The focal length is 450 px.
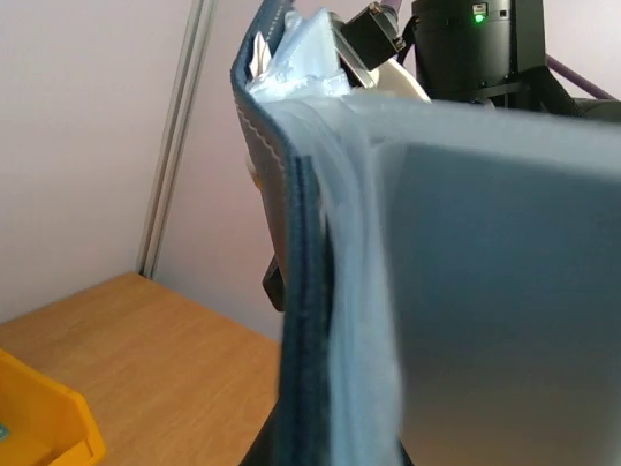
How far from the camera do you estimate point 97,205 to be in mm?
735

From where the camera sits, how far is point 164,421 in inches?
22.22

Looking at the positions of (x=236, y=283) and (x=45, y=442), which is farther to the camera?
(x=236, y=283)

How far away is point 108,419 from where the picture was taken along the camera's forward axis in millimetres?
542

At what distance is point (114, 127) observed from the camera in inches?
27.78

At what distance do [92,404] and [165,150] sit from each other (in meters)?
0.454

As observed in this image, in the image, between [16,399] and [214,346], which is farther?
[214,346]

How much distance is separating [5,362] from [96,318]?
23.7 centimetres

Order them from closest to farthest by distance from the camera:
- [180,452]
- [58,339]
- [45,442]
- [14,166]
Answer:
[45,442]
[180,452]
[14,166]
[58,339]

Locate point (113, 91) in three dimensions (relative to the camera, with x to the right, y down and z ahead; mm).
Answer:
(-290, -208, 676)

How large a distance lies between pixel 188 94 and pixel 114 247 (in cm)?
30.3

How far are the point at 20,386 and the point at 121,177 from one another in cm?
38.3

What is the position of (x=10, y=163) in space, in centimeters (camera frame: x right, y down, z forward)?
(-36.9, -8.6, 56.5)

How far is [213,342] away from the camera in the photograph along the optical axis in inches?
29.66

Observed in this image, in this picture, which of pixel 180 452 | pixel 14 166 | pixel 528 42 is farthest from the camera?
pixel 14 166

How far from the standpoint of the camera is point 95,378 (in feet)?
1.958

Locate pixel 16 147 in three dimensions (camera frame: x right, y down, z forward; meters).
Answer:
(-0.361, -0.105, 0.564)

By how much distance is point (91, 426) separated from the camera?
0.461 m

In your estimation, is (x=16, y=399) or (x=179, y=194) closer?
(x=16, y=399)

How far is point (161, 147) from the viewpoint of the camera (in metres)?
0.829

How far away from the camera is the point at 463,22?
245 mm

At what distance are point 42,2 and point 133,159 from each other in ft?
0.931

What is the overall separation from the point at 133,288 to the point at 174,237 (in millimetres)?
125
